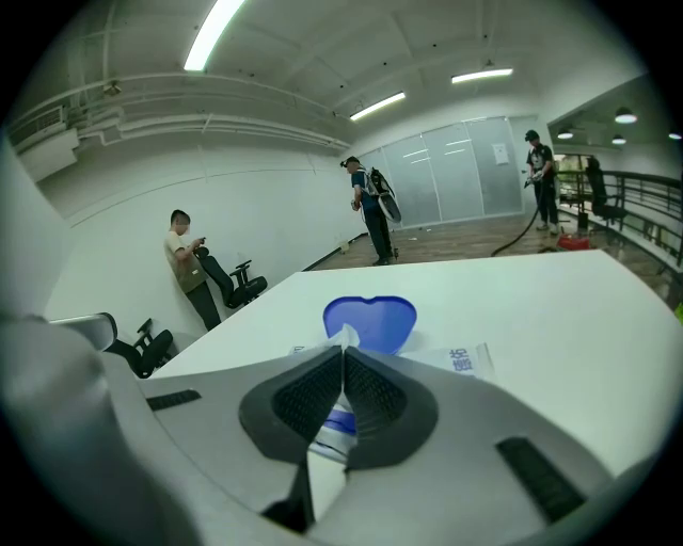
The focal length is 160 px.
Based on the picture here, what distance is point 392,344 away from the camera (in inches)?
5.79

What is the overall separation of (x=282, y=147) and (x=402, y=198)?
3061 millimetres

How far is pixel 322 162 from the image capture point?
11.977 feet

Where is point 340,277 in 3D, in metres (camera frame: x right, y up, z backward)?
(-0.005, -0.021, -0.406)

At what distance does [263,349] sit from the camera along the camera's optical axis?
0.761 ft

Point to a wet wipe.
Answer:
(345,337)

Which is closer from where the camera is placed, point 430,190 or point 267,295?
point 267,295

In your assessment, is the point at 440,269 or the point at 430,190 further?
the point at 430,190

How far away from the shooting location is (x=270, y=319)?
0.319 metres

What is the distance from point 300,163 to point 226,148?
5.192ft

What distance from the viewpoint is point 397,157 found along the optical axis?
3.417 meters

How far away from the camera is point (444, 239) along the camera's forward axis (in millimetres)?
2540

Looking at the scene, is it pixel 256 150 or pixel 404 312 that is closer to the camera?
pixel 404 312

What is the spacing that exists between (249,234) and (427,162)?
4068mm

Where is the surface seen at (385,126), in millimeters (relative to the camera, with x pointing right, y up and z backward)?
(1075, 3596, -3178)

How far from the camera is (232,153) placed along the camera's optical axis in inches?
76.54

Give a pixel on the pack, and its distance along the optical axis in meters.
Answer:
(461, 362), 0.106 meters

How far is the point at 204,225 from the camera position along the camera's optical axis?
173.7 cm

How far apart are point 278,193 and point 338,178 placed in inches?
82.39
